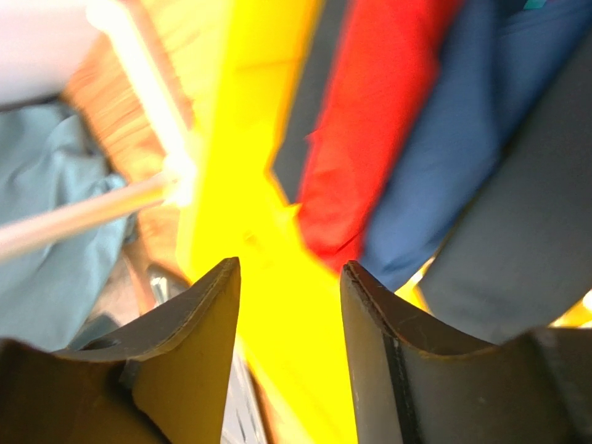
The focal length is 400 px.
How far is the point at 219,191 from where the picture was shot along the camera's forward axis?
27.6 centimetres

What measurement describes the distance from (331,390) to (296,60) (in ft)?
0.738

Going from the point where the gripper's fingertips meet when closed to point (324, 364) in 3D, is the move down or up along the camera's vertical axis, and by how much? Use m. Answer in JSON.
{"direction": "down", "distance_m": 0.091}

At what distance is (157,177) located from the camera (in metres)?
0.341

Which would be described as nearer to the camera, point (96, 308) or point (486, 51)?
point (486, 51)

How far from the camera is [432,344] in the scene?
70 millimetres

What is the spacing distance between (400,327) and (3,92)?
0.700m

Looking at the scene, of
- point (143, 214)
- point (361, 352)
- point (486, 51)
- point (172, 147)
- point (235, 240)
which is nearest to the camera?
point (361, 352)

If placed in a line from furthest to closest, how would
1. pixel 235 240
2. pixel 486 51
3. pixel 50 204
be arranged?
1. pixel 50 204
2. pixel 235 240
3. pixel 486 51

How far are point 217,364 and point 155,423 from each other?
0.046 meters

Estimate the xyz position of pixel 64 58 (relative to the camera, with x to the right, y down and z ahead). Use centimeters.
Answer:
(-30.8, -21.7, 51.8)

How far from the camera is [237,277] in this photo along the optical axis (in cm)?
14.6

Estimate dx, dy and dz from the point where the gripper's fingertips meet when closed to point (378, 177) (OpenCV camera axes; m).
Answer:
(0.041, -0.037, 0.033)

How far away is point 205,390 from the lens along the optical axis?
9.6 centimetres

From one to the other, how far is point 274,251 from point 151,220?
0.942 feet

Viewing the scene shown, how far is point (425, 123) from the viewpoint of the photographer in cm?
16.4

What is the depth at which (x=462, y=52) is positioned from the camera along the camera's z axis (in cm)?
14.6

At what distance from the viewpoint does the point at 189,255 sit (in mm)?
319

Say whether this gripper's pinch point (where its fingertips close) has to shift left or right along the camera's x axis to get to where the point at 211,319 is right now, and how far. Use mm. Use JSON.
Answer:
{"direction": "left", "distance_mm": 18}

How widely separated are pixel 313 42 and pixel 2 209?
0.619 meters

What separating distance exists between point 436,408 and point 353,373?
0.064m

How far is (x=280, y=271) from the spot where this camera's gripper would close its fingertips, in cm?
18.7

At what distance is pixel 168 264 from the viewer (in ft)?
1.863

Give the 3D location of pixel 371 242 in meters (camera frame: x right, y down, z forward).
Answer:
(0.039, 0.011, 0.204)

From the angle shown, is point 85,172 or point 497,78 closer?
point 497,78

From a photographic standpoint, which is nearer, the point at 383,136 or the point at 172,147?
the point at 383,136

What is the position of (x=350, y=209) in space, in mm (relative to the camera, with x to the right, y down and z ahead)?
(27, -6, 197)
